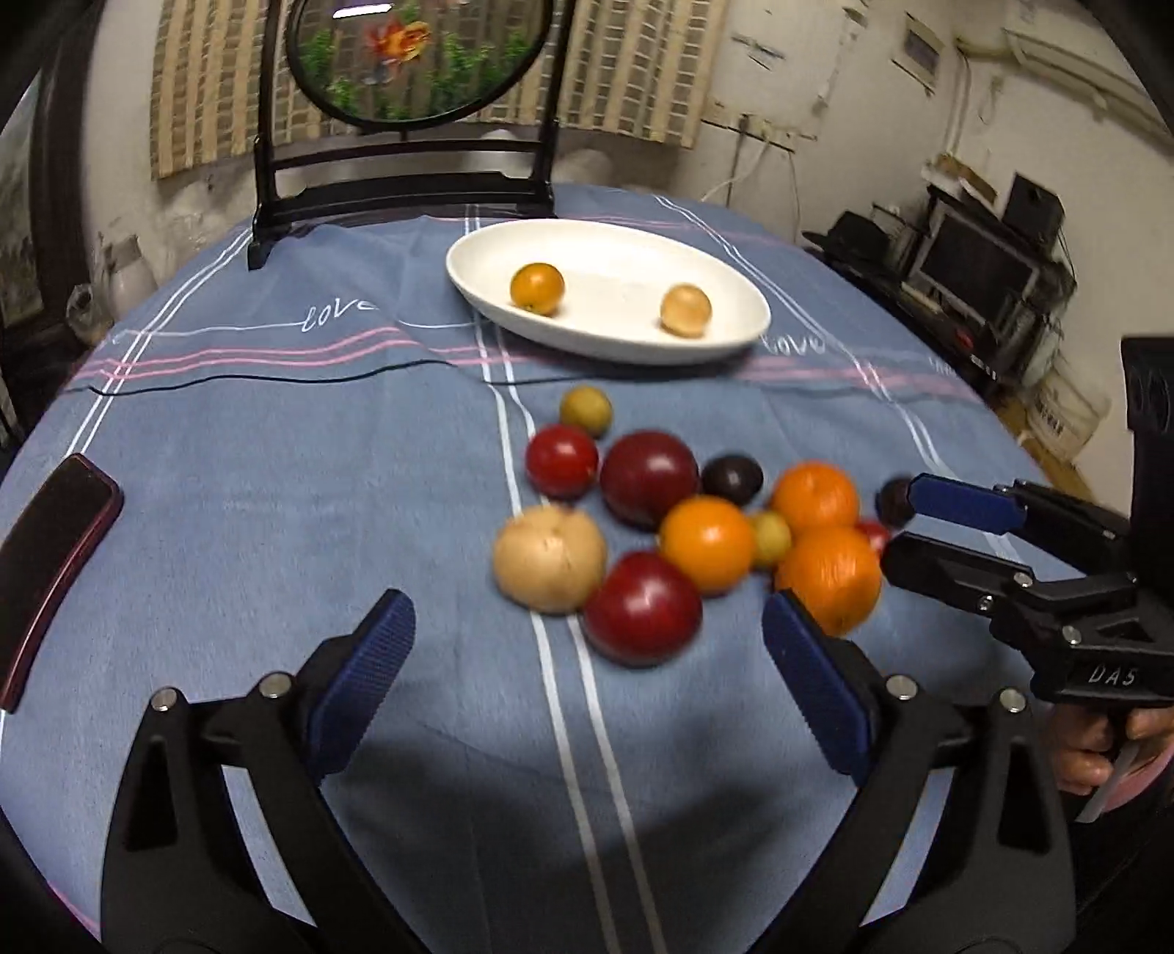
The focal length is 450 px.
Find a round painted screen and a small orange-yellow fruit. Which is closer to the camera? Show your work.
Round painted screen: at (412, 177), depth ≈ 42.1 cm
Small orange-yellow fruit: at (538, 288), depth ≈ 27.9 cm
Comparison: 27.9 < 42.1
Closer to the camera: small orange-yellow fruit
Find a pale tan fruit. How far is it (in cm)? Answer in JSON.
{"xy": [684, 310], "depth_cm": 29.8}
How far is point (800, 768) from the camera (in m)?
0.122
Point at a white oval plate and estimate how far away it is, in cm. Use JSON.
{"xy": [734, 294], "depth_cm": 36.4}
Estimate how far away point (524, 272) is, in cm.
27.9
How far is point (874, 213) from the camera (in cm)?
114.9
